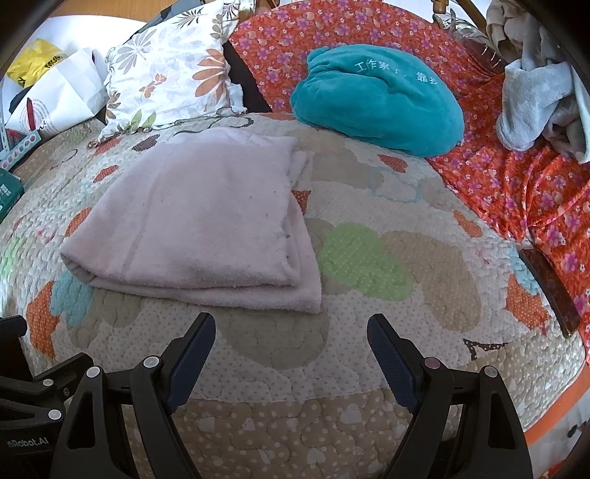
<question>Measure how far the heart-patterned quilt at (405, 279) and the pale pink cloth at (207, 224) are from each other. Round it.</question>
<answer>Roughly 17 cm in a straight line.</answer>
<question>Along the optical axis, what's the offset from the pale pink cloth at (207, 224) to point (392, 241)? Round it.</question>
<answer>Depth difference is 5 cm.</answer>
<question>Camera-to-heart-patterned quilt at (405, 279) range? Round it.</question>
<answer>Somewhere near 18 cm.</answer>
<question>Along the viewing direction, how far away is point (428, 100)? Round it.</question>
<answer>Estimated at 29 cm.</answer>
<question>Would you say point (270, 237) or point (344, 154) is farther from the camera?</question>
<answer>Point (344, 154) sits farther back.</answer>
